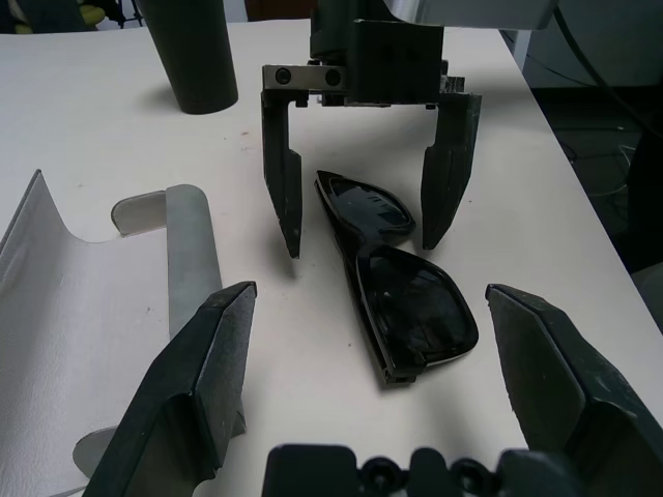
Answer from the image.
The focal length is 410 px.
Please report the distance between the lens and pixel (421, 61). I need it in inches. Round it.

Depth: 6in.

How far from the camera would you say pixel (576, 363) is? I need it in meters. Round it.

I'd estimate 0.08m.

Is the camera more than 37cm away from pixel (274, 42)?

yes

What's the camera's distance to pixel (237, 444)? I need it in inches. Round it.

Roughly 6in.

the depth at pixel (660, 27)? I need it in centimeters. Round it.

The camera is 158cm from pixel (660, 27).

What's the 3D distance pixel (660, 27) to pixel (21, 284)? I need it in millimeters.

approx 2184mm

